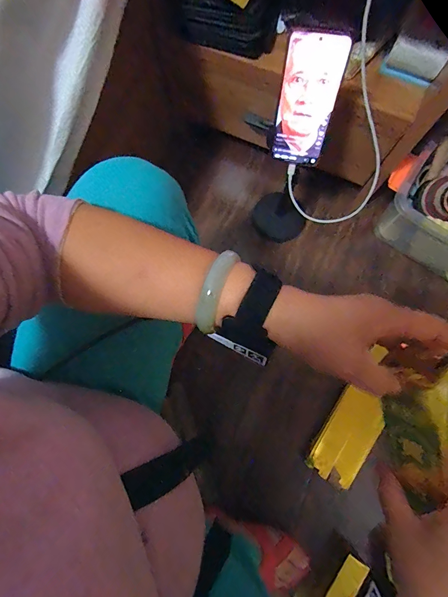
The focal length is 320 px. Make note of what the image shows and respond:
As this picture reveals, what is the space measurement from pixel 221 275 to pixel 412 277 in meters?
0.669

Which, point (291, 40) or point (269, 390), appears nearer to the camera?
point (291, 40)

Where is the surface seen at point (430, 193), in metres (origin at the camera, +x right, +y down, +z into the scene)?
(0.364, -0.185, 0.564)

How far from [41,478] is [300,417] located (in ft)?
1.821

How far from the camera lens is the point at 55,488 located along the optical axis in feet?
0.594

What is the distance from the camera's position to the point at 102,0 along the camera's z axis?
0.355 meters

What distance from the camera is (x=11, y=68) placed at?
31.8cm

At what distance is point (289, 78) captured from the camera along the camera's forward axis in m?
0.413

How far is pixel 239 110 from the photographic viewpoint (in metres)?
0.639

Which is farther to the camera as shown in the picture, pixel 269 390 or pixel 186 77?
pixel 269 390

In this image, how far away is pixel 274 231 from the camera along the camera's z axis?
0.717 meters

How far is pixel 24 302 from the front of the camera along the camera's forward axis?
225mm

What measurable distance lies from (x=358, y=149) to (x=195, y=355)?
518 mm

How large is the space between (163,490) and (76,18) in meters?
0.501

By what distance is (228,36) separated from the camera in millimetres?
528

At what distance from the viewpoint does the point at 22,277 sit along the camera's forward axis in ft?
0.691

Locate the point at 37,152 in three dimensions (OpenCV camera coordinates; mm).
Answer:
(-215, -169, 369)

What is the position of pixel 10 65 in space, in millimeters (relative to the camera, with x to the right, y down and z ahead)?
(-212, -231, 317)

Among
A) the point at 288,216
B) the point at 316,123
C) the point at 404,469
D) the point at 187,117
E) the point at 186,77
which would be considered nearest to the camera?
the point at 404,469

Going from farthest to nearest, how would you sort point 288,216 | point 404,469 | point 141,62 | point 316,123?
point 288,216 → point 141,62 → point 316,123 → point 404,469

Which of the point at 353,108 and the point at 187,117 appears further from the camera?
the point at 187,117

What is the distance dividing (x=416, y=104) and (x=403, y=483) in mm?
538

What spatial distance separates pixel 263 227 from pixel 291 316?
0.519 m
